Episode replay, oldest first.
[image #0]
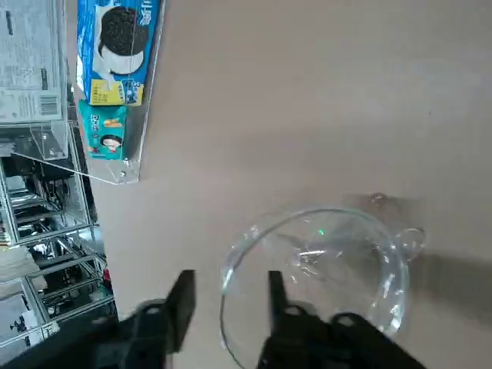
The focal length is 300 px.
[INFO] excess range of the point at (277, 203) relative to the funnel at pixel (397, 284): 6 cm
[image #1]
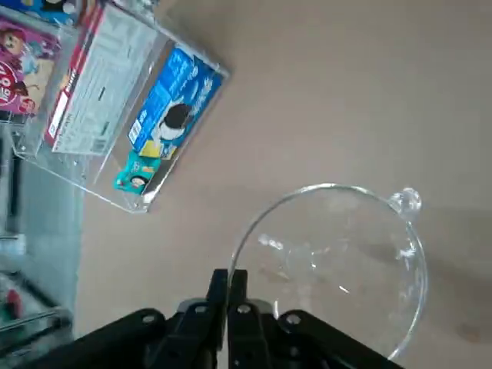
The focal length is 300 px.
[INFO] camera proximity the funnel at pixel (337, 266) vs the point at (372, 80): the funnel at pixel (337, 266)
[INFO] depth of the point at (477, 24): 29 cm
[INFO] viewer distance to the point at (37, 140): 52 cm
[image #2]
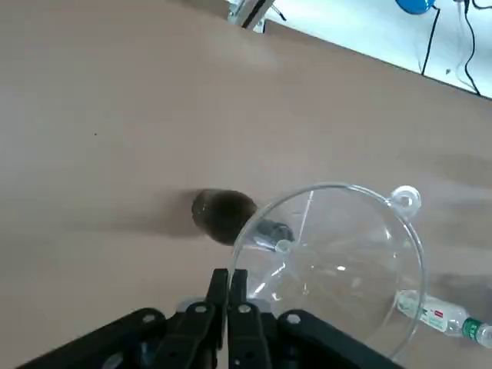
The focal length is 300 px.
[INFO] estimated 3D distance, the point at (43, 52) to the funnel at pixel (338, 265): 55 cm
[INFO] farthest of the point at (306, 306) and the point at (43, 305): the point at (43, 305)
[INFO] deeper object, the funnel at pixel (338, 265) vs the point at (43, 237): the point at (43, 237)
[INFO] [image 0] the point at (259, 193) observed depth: 27 cm
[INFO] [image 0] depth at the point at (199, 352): 43 cm
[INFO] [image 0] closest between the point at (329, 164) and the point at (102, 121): the point at (329, 164)
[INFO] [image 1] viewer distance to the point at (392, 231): 17 cm
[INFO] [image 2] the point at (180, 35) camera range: 55 cm
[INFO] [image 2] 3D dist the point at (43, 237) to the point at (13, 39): 32 cm
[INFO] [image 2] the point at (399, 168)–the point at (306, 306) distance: 64 cm
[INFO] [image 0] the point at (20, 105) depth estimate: 37 cm
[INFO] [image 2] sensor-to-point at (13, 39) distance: 47 cm
